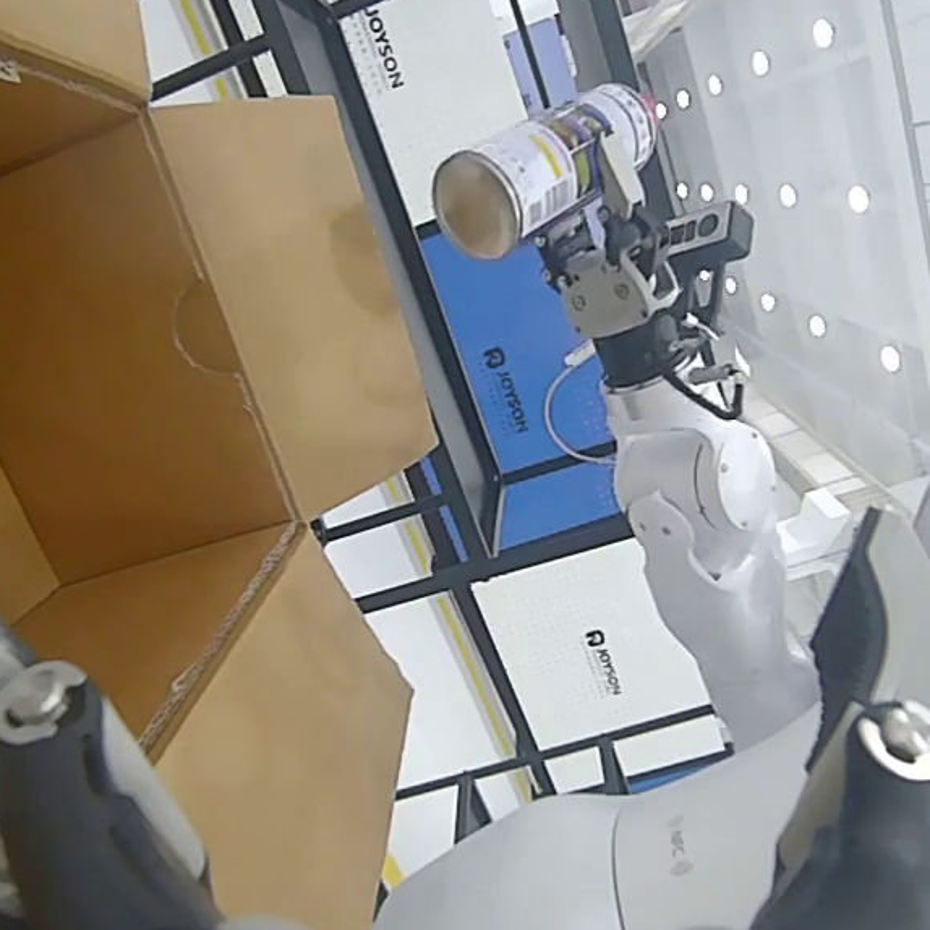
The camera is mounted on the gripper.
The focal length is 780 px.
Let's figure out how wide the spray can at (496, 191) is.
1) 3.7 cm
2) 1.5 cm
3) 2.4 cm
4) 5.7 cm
4) 5.7 cm
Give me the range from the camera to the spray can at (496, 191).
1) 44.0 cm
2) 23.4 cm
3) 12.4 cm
1) 44.0 cm
